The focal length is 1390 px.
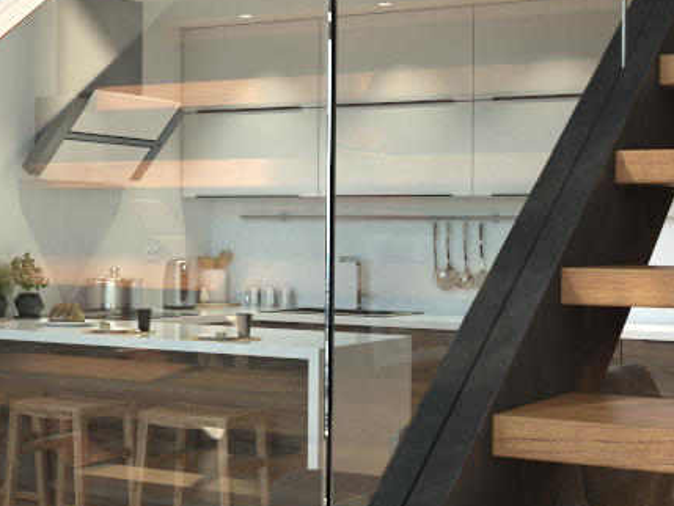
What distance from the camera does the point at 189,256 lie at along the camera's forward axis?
1.20 meters

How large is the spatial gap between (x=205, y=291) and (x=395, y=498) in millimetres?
468

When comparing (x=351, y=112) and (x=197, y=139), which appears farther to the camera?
(x=351, y=112)

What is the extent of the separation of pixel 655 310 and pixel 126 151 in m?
6.03

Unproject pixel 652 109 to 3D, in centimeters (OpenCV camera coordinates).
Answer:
(52, -24, 235)

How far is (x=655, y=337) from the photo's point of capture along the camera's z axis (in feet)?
20.6

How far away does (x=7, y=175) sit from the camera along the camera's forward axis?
0.98 m

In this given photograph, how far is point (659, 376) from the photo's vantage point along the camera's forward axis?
6.29 meters

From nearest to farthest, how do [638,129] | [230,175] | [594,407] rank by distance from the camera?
[230,175]
[594,407]
[638,129]

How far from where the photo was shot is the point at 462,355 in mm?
1751

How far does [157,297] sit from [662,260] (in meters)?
5.96

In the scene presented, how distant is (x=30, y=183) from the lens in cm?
101

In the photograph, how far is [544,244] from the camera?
197 cm

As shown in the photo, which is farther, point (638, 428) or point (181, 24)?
point (638, 428)

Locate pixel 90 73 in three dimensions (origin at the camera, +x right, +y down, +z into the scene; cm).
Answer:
(-19, -14, 107)

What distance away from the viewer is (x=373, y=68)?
4.97 ft

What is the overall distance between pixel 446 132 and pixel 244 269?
0.50m

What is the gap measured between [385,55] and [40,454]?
0.69m

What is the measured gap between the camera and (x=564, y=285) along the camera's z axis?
1.94 m

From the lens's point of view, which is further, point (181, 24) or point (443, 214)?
point (443, 214)

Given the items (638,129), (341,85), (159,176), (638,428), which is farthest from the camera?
(638,129)

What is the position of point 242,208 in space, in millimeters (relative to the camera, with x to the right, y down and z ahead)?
(-87, -41, 1274)

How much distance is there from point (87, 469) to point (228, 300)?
240 mm
